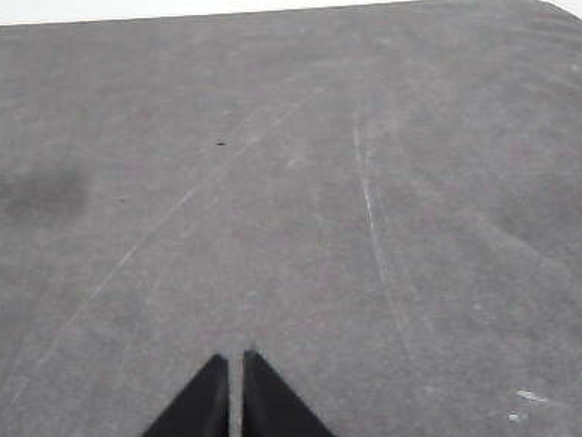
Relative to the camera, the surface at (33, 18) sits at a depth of 65 cm.
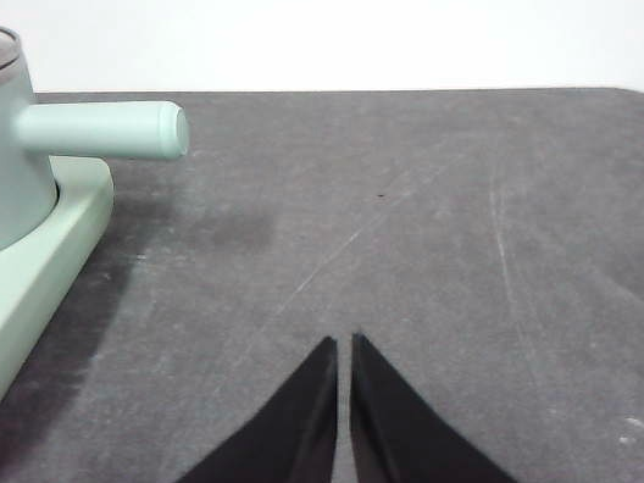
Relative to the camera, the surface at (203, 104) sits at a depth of 65 cm.
